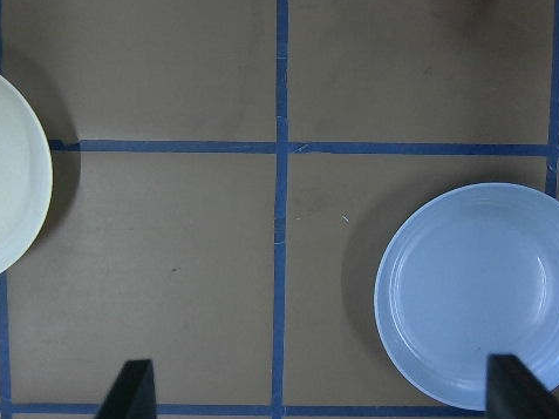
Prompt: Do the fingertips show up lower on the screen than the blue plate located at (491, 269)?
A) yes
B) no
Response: A

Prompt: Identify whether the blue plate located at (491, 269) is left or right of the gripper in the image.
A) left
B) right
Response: B

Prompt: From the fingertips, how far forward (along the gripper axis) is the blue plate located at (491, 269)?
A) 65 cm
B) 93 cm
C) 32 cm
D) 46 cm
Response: C

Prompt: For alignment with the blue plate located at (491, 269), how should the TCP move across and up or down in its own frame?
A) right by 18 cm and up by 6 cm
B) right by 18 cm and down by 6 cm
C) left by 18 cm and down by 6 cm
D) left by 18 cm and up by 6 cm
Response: B

